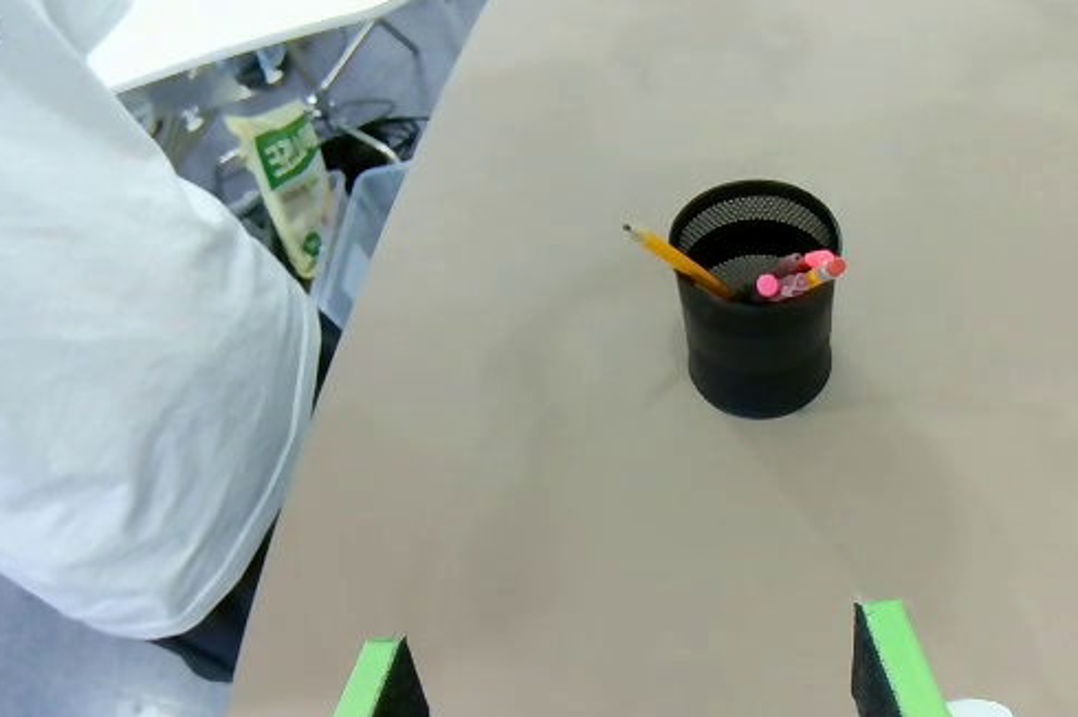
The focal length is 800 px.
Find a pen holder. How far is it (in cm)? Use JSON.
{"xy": [760, 357], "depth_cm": 38.8}
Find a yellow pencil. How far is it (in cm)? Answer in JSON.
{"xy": [700, 276], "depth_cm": 36.0}
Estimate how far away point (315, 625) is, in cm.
41.4
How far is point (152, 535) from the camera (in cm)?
49.2
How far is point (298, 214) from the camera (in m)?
1.734
